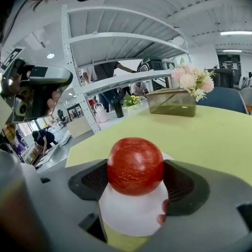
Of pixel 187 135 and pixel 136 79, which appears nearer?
pixel 187 135

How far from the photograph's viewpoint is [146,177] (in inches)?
2.69

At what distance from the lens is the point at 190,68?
0.149m

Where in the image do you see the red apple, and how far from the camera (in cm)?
[135,166], 7.1 cm

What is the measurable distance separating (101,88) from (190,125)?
2.170ft

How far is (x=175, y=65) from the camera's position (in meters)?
1.294

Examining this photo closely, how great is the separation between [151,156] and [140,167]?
0.017 meters

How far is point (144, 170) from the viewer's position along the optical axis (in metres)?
0.069

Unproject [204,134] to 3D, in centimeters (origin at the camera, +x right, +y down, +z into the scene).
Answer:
(21.4, 2.4, 14.3)

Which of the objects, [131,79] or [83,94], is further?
[131,79]

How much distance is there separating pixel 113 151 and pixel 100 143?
0.731 ft

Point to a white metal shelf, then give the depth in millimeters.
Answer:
[119,80], 566 millimeters

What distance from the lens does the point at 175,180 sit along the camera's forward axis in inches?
2.29

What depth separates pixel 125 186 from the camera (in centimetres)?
7.2

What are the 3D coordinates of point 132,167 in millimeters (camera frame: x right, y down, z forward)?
(6, 42, 71)

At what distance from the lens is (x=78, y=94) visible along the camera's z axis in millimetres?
482

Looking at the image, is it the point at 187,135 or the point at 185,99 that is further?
the point at 185,99

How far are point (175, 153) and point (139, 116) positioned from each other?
0.275 metres

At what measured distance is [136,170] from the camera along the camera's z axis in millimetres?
70
